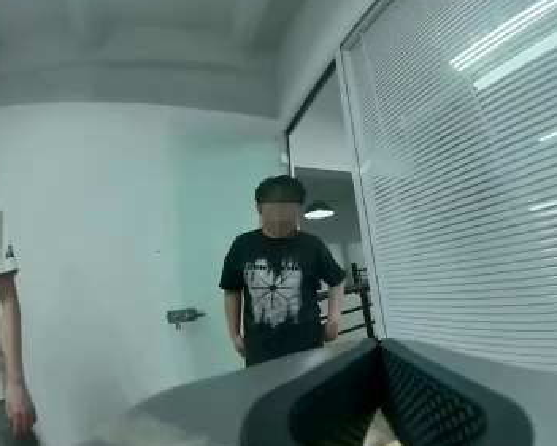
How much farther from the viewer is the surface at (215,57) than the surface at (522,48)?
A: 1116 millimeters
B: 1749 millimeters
B: 1749 millimeters
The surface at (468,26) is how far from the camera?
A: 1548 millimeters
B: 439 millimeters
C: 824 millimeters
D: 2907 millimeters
B: 439 millimeters
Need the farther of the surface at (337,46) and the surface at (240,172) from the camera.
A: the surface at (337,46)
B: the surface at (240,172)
B: the surface at (240,172)
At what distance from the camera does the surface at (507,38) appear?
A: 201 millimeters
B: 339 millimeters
B: 339 millimeters
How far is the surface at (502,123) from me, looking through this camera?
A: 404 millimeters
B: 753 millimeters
A: 404 millimeters
